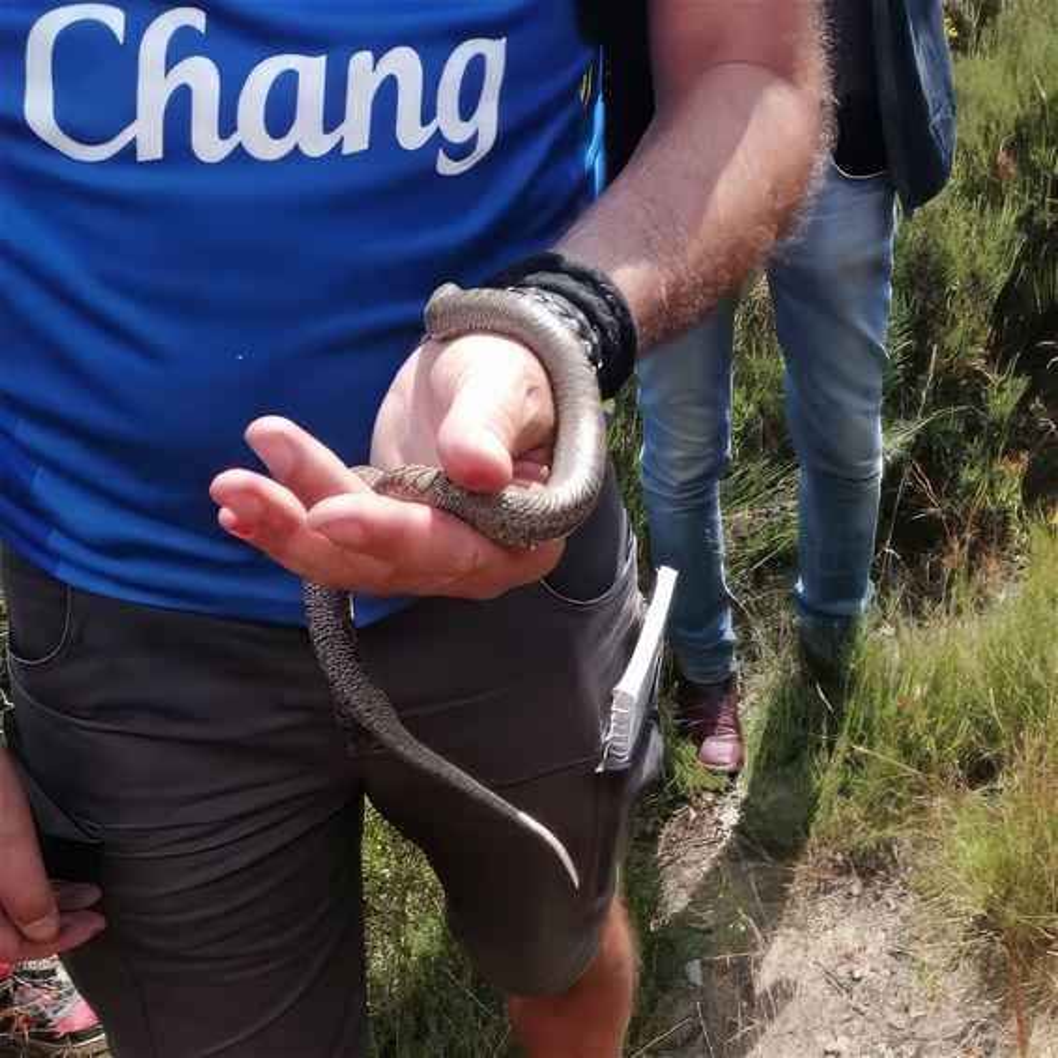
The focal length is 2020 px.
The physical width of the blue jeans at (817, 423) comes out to 0.37 m.
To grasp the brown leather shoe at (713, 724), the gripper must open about 0.10 m.
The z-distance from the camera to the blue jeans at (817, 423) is 3.01 m.
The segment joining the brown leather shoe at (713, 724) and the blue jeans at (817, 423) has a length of 0.52 m.
